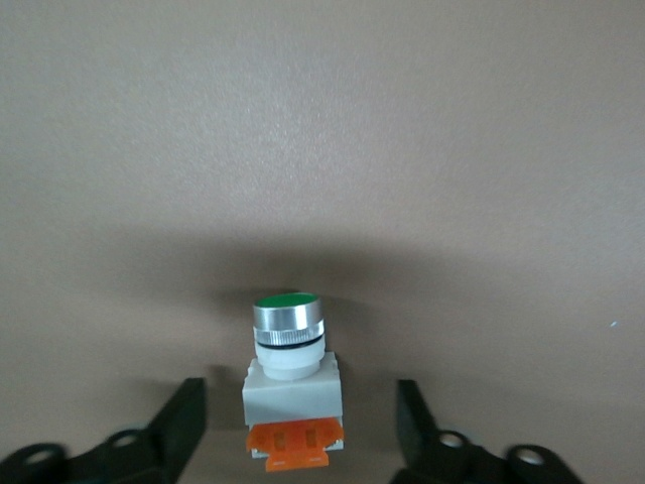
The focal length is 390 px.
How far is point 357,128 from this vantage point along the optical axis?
15.7cm

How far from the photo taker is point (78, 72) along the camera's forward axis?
5.80 inches

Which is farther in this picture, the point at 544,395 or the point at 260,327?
the point at 544,395

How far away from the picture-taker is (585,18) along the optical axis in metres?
0.16

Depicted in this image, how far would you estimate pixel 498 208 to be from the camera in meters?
0.17

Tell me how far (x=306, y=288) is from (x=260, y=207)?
39mm

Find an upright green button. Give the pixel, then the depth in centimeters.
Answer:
(290, 377), 14.5 centimeters

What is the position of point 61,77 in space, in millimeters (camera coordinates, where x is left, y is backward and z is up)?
(100, -147, 64)

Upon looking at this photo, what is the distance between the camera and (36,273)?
155mm

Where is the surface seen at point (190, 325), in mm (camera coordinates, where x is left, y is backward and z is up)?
(56, -162, -33)

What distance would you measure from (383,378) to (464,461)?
0.07 m

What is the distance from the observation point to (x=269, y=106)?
0.15 metres

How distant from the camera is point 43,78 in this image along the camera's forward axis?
147 mm

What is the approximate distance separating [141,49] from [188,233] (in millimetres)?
72

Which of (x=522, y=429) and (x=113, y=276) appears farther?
(x=522, y=429)

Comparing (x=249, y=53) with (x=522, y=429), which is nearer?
(x=249, y=53)

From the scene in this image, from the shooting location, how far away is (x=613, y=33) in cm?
16.0

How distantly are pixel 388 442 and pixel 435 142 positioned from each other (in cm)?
13.2
